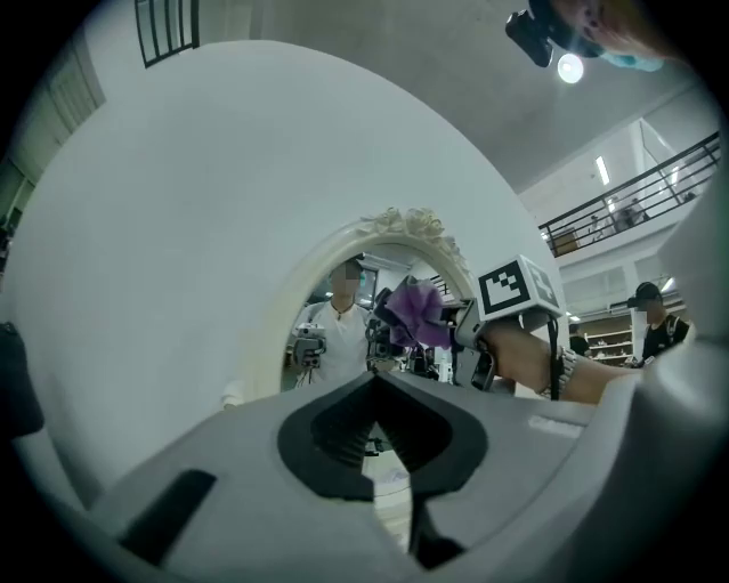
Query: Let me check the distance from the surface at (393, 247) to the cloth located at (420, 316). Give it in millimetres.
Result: about 167 millimetres
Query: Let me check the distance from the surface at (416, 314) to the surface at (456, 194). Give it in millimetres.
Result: about 486 millimetres
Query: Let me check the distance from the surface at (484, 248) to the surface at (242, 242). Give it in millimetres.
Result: about 638 millimetres
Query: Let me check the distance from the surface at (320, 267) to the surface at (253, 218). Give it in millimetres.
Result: about 153 millimetres
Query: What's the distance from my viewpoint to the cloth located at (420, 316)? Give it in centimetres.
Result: about 29.3 centimetres
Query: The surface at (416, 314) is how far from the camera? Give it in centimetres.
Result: about 29.6 centimetres
